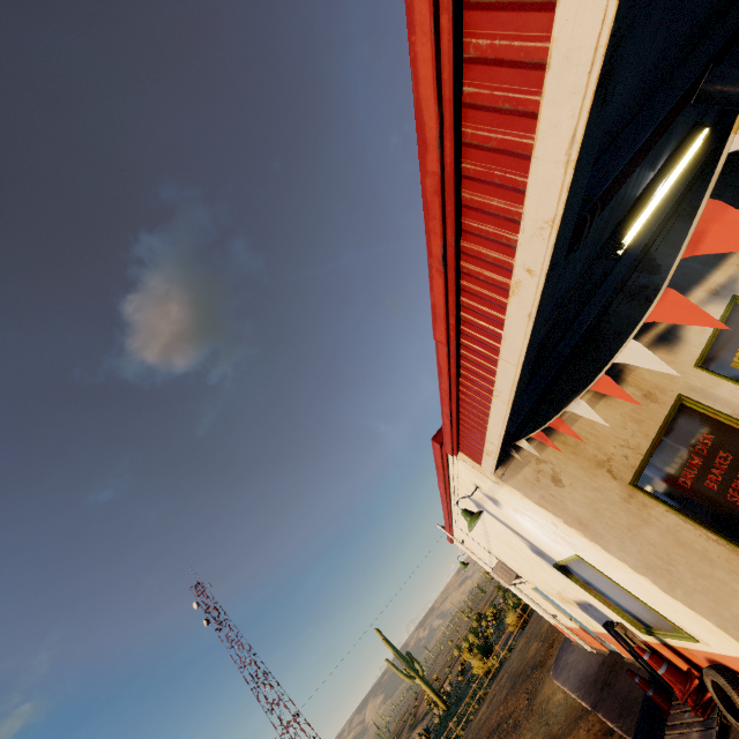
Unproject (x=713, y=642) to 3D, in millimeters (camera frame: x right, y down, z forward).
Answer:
(4173, 3317, 4488)

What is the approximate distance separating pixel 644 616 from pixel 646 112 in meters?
6.74

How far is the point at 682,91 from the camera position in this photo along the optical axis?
9.99 ft

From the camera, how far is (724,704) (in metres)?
4.86

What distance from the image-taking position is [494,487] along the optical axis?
5.83 metres

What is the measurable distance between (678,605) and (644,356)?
3.85 m

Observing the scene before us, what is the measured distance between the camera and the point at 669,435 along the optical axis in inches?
210

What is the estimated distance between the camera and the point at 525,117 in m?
1.63

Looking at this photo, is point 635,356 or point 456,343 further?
point 456,343

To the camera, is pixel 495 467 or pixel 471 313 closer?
pixel 471 313

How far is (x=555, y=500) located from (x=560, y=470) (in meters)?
0.44

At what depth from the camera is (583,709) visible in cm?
929

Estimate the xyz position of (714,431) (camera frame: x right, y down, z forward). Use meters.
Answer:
(4.90, 0.88, 5.25)

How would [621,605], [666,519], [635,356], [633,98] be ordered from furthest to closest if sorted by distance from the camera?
[621,605]
[666,519]
[633,98]
[635,356]

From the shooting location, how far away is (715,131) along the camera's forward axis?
27.0 feet

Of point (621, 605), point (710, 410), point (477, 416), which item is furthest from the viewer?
point (621, 605)

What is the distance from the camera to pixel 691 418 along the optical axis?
5402 mm

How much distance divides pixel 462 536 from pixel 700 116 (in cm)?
1147

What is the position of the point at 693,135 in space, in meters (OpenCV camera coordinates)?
(4.83, -3.49, 5.51)

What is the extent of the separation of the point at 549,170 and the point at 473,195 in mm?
471

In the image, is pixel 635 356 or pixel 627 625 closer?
pixel 635 356

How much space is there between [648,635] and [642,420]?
3.65m

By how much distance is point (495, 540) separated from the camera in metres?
8.87
